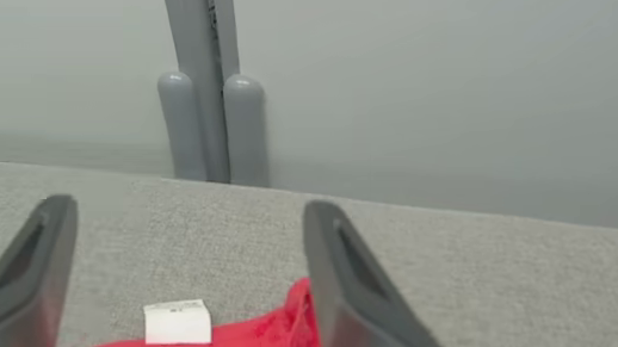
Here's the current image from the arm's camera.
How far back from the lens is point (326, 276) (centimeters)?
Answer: 9.4
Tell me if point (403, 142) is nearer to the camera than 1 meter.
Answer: yes
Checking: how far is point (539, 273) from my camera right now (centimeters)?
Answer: 27.9
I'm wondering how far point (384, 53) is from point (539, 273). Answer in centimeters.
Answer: 30.0
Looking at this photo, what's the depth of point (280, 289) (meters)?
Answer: 0.258
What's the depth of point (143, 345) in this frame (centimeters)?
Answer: 22.6
